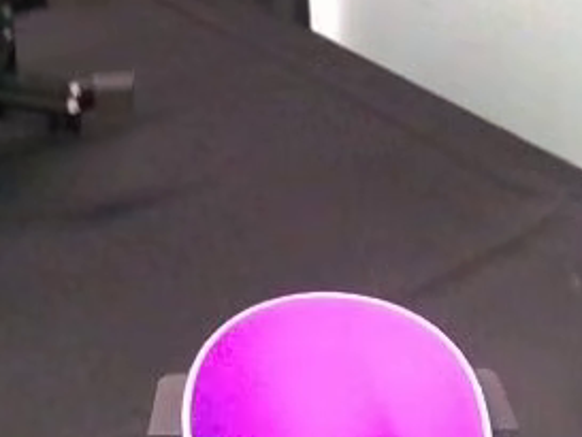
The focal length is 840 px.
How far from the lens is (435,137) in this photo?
52.9 cm

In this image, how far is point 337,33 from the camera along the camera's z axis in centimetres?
113.7

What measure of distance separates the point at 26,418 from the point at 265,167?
21.4 cm

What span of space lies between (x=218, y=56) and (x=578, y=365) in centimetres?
37.5

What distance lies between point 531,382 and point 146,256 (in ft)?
0.63

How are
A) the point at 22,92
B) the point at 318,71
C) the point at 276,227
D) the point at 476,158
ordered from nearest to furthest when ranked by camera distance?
the point at 22,92, the point at 276,227, the point at 476,158, the point at 318,71

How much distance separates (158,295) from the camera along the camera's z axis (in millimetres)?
404

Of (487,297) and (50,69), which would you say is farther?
(50,69)

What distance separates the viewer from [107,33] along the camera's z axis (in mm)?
677

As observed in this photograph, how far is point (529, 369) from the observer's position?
364mm

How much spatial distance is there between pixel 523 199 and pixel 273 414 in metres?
0.33

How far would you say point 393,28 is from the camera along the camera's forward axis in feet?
3.42

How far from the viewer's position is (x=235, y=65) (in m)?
0.62

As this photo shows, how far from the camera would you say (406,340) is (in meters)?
0.16

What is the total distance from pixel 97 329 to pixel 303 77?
0.931ft

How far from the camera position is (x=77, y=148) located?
1.707 ft

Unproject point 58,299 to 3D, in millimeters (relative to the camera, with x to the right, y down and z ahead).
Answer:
(-110, 38, 401)

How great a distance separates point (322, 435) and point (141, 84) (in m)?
0.46

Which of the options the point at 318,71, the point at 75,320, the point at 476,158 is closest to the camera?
the point at 75,320

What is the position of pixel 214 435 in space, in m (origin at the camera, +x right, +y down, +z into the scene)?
(-0.015, 0.042, 0.167)

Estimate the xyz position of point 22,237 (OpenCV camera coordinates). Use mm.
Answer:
(-141, 10, 441)
